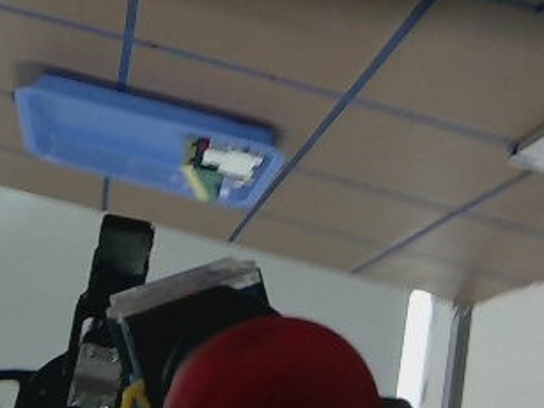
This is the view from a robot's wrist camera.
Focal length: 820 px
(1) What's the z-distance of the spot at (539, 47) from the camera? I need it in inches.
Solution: 28.2 in
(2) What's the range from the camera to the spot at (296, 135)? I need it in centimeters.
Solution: 99.4 cm
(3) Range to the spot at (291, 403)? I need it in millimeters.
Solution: 139 mm
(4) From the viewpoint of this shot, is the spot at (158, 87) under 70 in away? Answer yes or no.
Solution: yes
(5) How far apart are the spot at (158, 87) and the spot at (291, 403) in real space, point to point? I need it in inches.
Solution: 32.3 in
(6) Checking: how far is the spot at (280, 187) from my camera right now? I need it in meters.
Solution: 1.187 m
